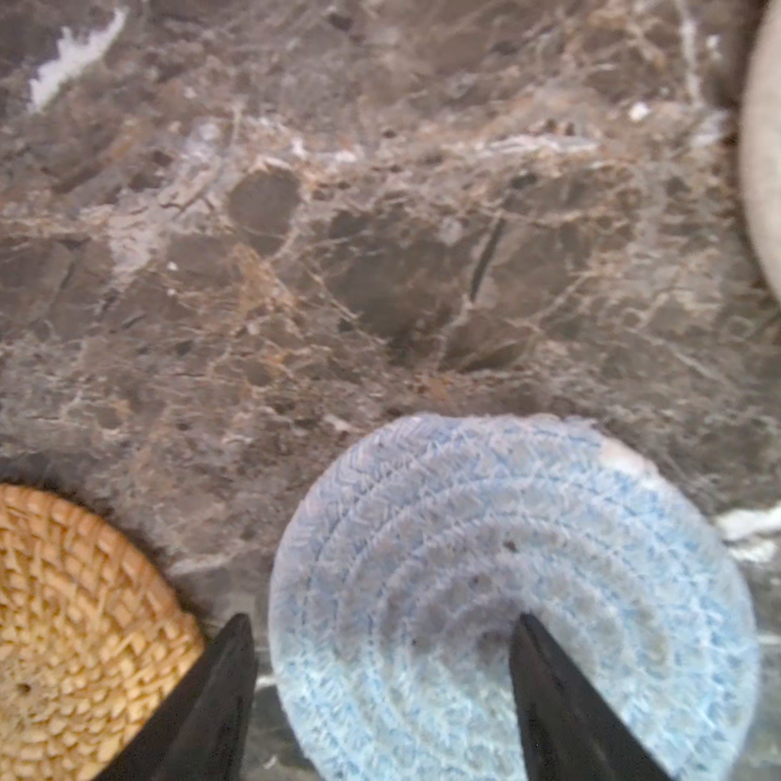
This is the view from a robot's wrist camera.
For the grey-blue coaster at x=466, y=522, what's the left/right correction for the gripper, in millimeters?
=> right 20
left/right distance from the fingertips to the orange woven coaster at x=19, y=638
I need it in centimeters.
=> left 9.3
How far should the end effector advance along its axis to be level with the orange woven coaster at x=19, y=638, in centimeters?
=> 1.4
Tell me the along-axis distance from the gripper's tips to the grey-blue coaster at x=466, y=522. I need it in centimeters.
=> 1.0
